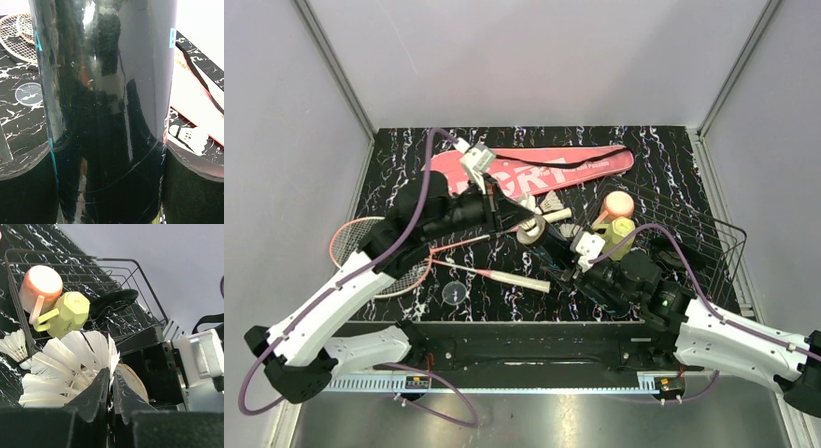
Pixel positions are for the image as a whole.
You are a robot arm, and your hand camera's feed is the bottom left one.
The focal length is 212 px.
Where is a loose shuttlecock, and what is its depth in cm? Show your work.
Pixel: (14, 345)
Edge pixels: (7, 334), (20, 367)
Size in pixels = √((20 − 7)² + (367 − 334)²) = 35 px
Physical size ≈ 7.6 cm
Distance = focal length × physical size ÷ size in pixels = 212 × 7.6 ÷ 35 = 46.0 cm
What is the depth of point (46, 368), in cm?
17.0
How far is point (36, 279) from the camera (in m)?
0.451
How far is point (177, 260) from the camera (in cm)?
68.0
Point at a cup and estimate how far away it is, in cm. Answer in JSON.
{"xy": [66, 312], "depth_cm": 44.6}
